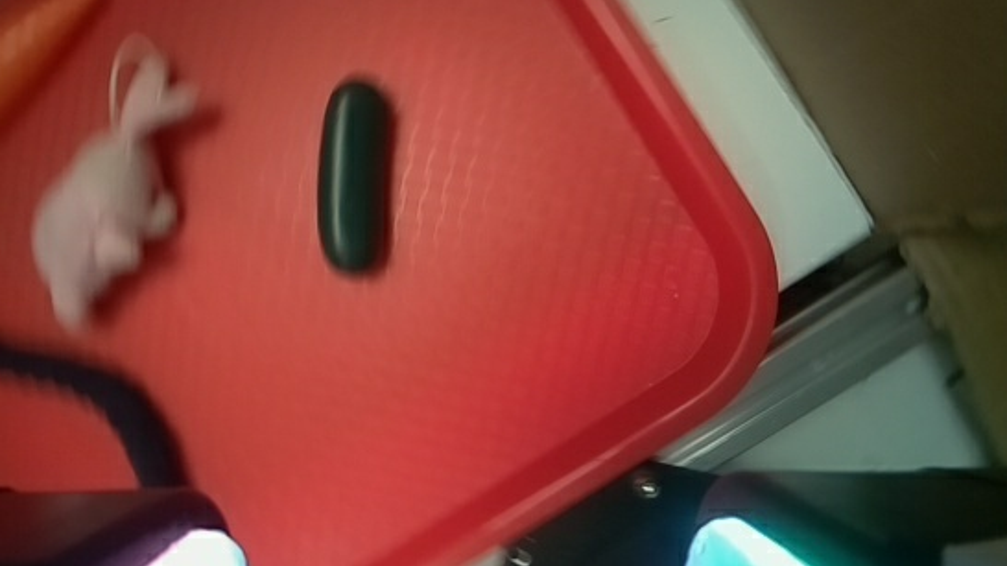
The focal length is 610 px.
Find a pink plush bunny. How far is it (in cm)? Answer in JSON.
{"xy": [109, 205], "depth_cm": 23.0}
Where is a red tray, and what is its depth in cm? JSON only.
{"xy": [568, 306], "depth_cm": 25.3}
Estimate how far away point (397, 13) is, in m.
0.25
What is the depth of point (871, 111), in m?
0.20
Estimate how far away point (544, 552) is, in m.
0.25
